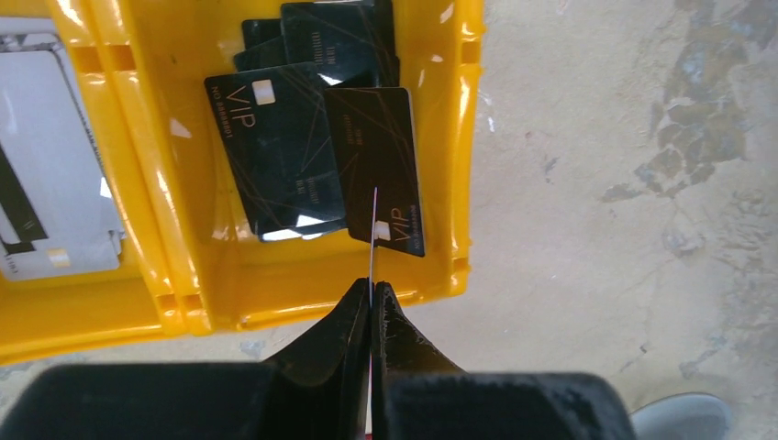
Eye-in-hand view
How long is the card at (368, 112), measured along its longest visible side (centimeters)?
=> Approximately 8.3cm.
